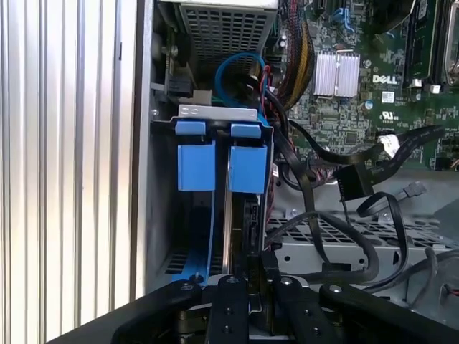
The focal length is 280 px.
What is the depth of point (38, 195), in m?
0.314
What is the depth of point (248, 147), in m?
0.161
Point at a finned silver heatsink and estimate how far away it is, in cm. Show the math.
Pixel: (337, 68)
Edges: (335, 95), (339, 52)
Span in the image = √((339 - 335)² + (95 - 52)²) = 43 px
Physical span ≈ 4.3 cm
Distance = focal length × physical span / span in the image = 280 × 4.3 / 43 = 28.0 cm
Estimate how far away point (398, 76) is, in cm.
29.2
